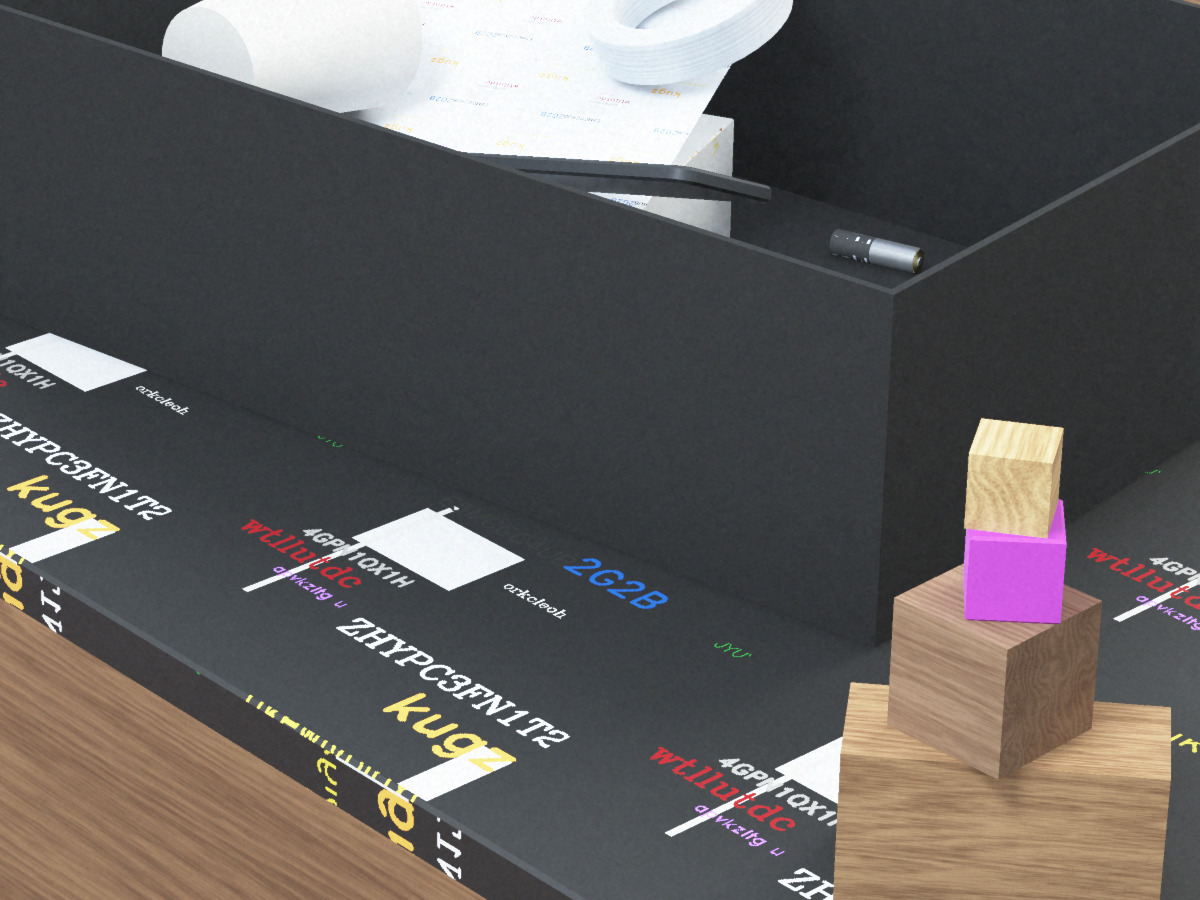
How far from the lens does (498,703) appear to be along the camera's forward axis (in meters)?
1.707

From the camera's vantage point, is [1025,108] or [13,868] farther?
[13,868]

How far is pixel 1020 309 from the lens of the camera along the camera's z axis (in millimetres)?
1770

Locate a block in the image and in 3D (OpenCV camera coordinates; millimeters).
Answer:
(1007, 824), at (158, 146, 1546)

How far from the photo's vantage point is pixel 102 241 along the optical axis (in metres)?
1.988

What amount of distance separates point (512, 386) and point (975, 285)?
235 mm

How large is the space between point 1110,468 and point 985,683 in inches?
15.36

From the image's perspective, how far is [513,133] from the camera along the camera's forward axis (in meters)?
2.031

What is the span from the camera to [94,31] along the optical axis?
2.119 meters

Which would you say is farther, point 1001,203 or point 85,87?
point 1001,203

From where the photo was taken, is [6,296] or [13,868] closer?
[6,296]

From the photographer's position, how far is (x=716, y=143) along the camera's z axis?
2092 millimetres

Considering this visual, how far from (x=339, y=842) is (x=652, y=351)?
1.442m

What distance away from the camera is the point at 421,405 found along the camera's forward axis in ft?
6.180

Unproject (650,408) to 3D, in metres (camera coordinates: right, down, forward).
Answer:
(0.023, -0.019, 1.791)

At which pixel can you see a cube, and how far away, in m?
(1013,478), 1.496 m

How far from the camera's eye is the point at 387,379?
189.2 cm

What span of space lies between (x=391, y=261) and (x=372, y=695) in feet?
0.809

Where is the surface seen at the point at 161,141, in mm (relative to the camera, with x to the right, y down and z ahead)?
(-213, -150, 1936)
